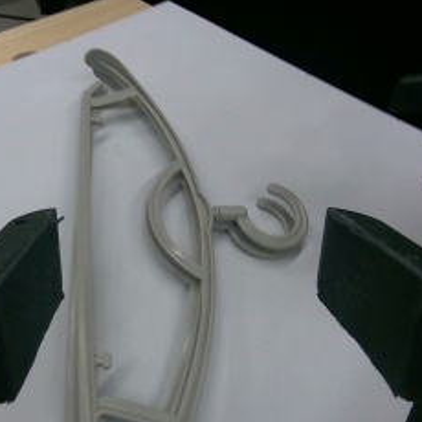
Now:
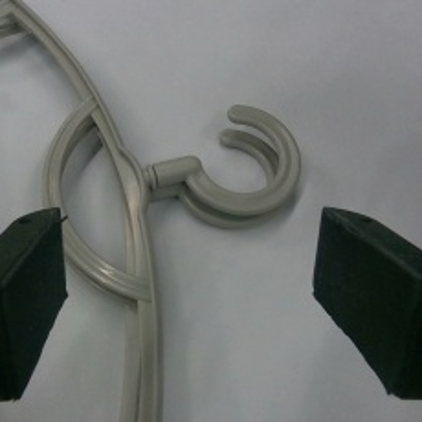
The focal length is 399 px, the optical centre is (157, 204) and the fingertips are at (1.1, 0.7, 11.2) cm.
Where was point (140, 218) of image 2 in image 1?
[207, 235]
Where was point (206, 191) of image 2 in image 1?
[248, 229]
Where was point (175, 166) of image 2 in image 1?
[232, 209]
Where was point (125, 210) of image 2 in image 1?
[197, 229]
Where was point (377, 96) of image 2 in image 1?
[362, 200]
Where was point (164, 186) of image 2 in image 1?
[222, 221]
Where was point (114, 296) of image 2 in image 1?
[185, 278]
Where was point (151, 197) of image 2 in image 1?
[213, 226]
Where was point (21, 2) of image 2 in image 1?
[143, 90]
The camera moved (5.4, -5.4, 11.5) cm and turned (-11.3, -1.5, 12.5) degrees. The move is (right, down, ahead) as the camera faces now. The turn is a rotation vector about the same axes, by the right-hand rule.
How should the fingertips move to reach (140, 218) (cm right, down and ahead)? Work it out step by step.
Match in image 1: (207, 235)
Lens distortion: small
Corrected for the turn = (207, 235) rotated by (11.3, 1.5, -12.5) degrees = (215, 144)
Parallax in x = 215 - 140 = 75 px
Pixels from centre = 215 - 157 = 58 px
Depth = (focal length × move right - pixels from centre × move ahead) / parallax = (399 × 5.4 - 58 × 11.5) / 75 = (2154.6 - 667) / 75 = 1487.6 / 75 = 19.8 cm
Right of the camera = (x - centre x) × depth / focal length = (140 - 157) × 19.8 / 399 = -0.8 cm
Down from the camera = (y - centre y) × depth / focal length = (218 - 204) × 19.8 / 399 = 0.7 cm
Offset = (right, down, depth) - fingertips = (-0.8, 0.7, 19.8) - (1.1, 0.7, 11.2) = (-1.9, 0.0, 8.6) cm
Is that point where the fingertips would close? no
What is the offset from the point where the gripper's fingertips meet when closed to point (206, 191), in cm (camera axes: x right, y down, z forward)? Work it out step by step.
Match in image 1: (248, 229)
Lens distortion: small
Corrected for the turn = (248, 229) rotated by (11.3, 1.5, -12.5) degrees = (255, 129)
Parallax in y = 129 - 191 = -62 px
Pixels from centre = 129 - 204 = -75 px
Depth = (focal length × move down - pixels from centre × move ahead) / parallax = (399 × (-5.4) - (-75) × 11.5) / (-62) = (-2154.6 - (-862.5)) / (-62) = -1292.1 / (-62) = 20.8 cm
Right of the camera = (x - centre x) × depth / focal length = (206 - 157) × 20.8 / 399 = 2.6 cm
Down from the camera = (y - centre y) × depth / focal length = (191 - 204) × 20.8 / 399 = -0.7 cm
Offset = (right, down, depth) - fingertips = (2.6, -0.7, 20.8) - (1.1, 0.7, 11.2) = (1.5, -1.4, 9.6) cm
Is that point where the fingertips would close? no
